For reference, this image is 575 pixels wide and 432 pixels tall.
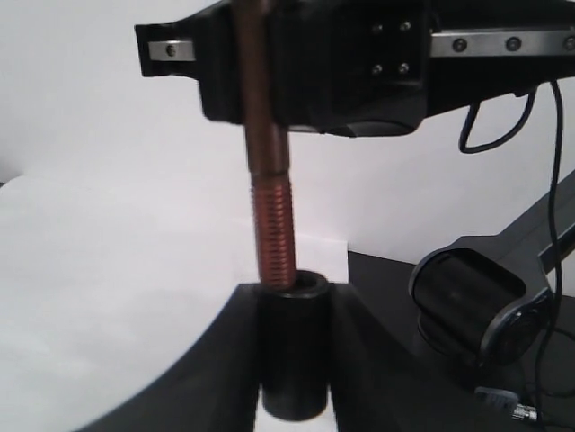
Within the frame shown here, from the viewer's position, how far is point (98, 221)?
68.1 centimetres

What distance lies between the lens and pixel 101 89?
69.3 cm

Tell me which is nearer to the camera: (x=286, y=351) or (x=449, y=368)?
(x=286, y=351)

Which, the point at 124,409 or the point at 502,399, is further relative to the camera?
the point at 502,399

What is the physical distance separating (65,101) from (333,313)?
2.400 ft

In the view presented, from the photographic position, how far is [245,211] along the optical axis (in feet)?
2.426

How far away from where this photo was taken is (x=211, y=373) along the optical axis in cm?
7.5

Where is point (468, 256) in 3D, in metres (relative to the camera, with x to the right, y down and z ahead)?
(0.158, 0.053, 0.390)

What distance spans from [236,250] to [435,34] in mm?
566

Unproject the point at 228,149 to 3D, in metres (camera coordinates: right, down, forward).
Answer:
(-0.094, -0.074, 0.703)

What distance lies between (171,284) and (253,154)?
49.9 cm

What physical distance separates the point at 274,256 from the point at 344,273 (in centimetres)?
56.6

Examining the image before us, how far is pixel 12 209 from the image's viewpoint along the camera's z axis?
67.7 centimetres

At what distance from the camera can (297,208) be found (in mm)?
727

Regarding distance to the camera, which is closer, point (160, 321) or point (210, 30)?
point (210, 30)

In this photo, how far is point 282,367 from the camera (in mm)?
103

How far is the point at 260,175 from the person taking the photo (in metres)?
0.098
